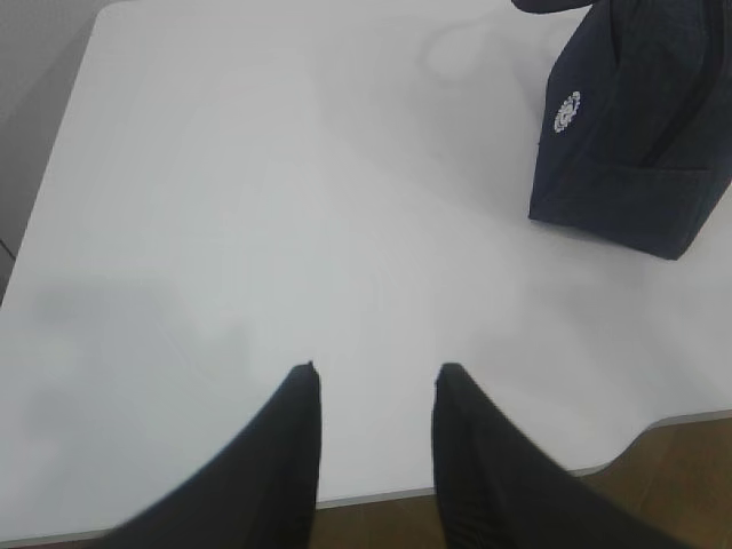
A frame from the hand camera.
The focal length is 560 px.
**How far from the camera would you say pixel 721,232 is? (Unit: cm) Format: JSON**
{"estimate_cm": 31.7}

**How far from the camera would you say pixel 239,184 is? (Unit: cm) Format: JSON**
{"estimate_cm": 36.8}

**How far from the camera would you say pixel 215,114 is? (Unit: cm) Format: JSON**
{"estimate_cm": 41.3}

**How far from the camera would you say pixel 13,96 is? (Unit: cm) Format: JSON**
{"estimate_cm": 59.6}

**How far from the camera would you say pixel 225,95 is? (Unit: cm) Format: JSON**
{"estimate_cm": 42.6}

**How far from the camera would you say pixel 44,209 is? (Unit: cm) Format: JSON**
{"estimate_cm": 37.3}

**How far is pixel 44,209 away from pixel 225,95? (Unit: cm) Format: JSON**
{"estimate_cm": 14.9}

